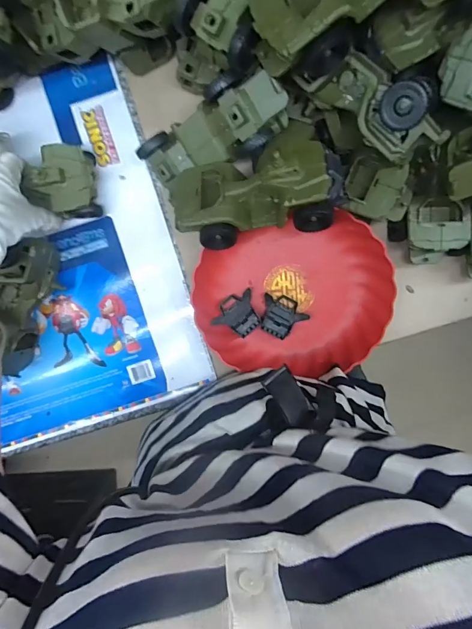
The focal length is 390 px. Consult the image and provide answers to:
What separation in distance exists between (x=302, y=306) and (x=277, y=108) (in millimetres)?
248

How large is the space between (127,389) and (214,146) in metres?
0.342

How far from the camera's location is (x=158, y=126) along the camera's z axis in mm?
530

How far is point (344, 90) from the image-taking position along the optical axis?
42.3cm

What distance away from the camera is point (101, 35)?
1.446 ft

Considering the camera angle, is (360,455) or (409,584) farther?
(360,455)

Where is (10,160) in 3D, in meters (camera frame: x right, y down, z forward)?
(-0.256, -0.175, 0.441)

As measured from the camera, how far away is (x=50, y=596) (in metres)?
0.229

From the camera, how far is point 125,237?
53.7 centimetres

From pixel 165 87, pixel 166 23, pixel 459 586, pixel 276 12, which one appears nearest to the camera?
pixel 459 586

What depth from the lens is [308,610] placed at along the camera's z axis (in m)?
0.182

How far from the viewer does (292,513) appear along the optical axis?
24.4 centimetres

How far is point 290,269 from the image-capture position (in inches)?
21.01

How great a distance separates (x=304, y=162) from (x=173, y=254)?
0.224 meters

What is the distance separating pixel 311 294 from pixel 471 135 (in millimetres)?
253

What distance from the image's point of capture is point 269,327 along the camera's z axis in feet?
1.730

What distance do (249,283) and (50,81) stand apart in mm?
380

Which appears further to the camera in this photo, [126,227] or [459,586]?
[126,227]

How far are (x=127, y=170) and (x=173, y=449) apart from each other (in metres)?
0.375

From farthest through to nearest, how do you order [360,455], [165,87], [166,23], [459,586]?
[165,87]
[166,23]
[360,455]
[459,586]

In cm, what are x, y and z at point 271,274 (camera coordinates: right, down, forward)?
(4.8, -5.5, 53.4)

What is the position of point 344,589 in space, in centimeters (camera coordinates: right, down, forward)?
(5.3, 13.4, 18.9)
